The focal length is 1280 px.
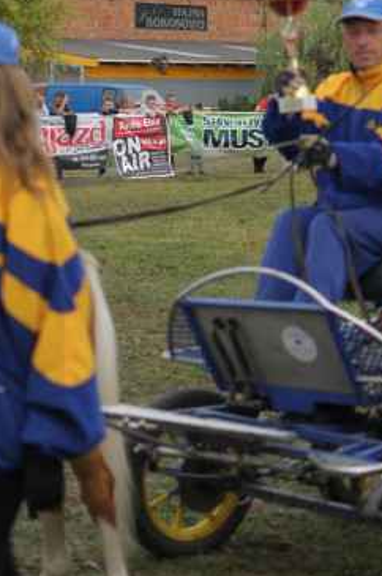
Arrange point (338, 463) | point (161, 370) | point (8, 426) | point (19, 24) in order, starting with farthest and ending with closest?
1. point (19, 24)
2. point (161, 370)
3. point (338, 463)
4. point (8, 426)

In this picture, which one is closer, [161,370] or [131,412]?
[131,412]

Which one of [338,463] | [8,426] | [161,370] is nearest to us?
[8,426]

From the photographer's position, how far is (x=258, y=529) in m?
5.32

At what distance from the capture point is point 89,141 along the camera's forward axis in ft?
74.7

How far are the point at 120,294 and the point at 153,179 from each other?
12693mm

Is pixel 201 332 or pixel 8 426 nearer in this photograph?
pixel 8 426

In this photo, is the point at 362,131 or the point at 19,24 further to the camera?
the point at 19,24

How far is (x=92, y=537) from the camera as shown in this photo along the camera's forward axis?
513cm

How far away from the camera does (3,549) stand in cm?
315

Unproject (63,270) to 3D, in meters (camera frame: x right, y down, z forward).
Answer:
(-0.30, -0.04, 3.02)

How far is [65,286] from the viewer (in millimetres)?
3013

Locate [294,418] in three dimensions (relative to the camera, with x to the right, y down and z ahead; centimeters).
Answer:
(39, 49, 478)

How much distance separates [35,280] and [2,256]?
0.09 metres

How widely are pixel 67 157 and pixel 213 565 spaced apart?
18.1 m

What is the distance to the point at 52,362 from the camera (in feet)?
9.78

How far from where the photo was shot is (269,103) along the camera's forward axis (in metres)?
4.92

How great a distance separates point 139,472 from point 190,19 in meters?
46.8

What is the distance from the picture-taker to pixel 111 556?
13.6 feet

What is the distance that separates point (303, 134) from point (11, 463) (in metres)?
2.14

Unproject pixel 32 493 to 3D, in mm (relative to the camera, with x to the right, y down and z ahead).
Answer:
(-364, 471, 2971)

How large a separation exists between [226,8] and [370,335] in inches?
1888

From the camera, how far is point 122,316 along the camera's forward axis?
9297 millimetres
